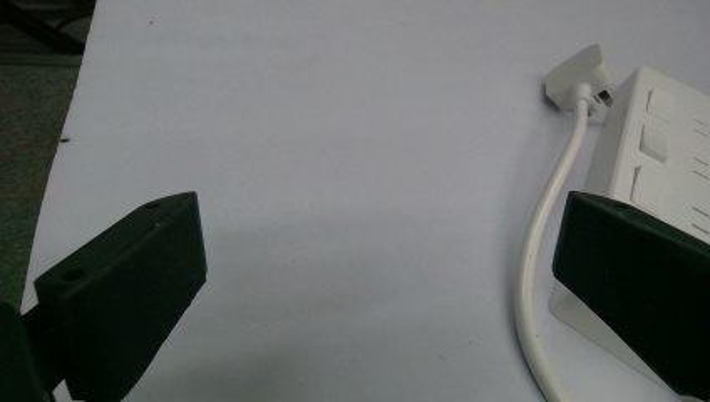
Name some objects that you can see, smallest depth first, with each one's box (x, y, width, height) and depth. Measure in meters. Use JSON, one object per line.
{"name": "white power strip", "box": [551, 67, 159, 320], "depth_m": 0.195}
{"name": "white power plug", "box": [544, 45, 69, 66], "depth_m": 0.228}

